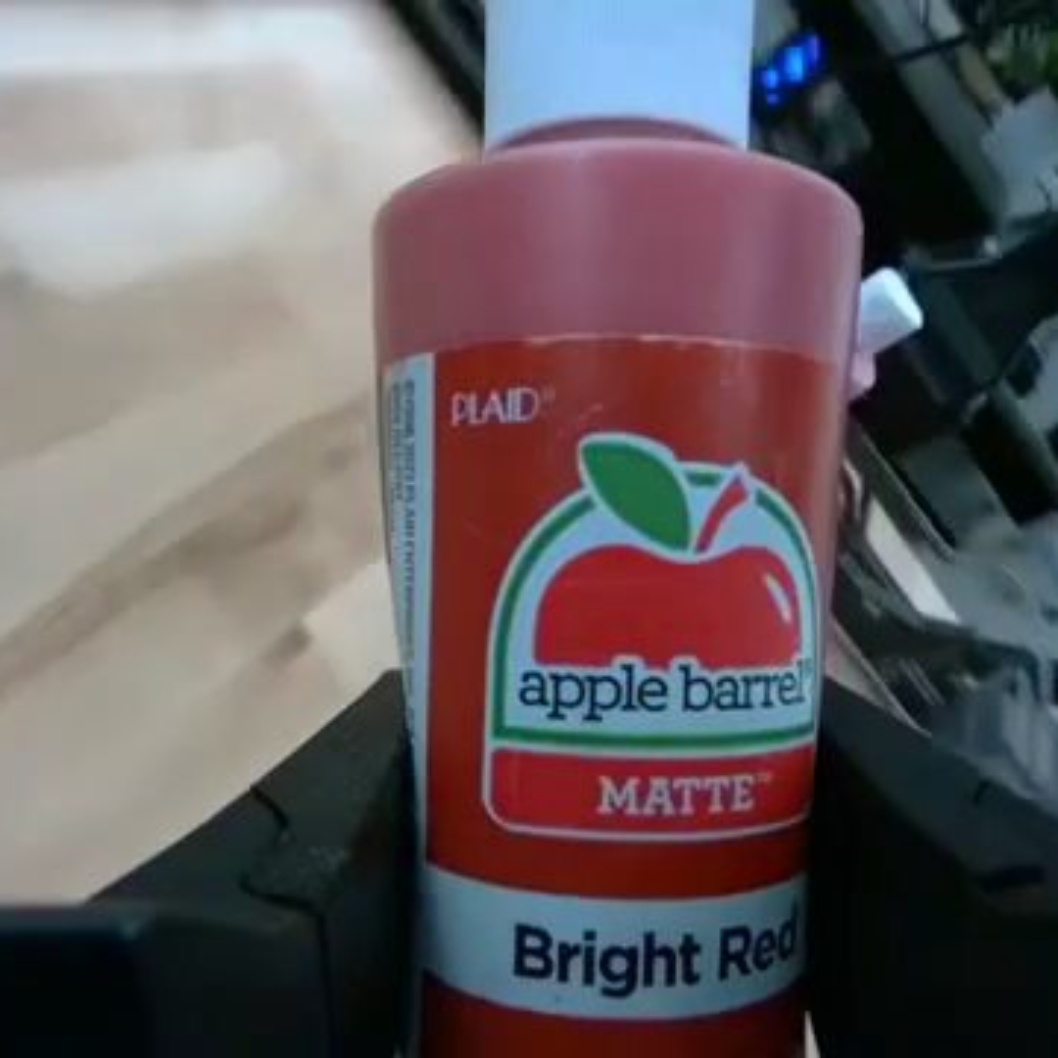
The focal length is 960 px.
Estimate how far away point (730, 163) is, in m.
0.074
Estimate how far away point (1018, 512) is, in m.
0.933
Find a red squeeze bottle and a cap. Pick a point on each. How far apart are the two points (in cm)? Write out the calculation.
Red squeeze bottle: at (618, 263), depth ≈ 7.3 cm
Cap: at (592, 60), depth ≈ 8.5 cm
Offset across the image ≈ 2.2 cm
Depth offset = 8.5 - 7.3 = 1.2 cm
Distance = √(offset across the image² + depth offset²) = √(2.2² + 1.2²) = 2.5 cm
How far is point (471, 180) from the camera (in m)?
0.078
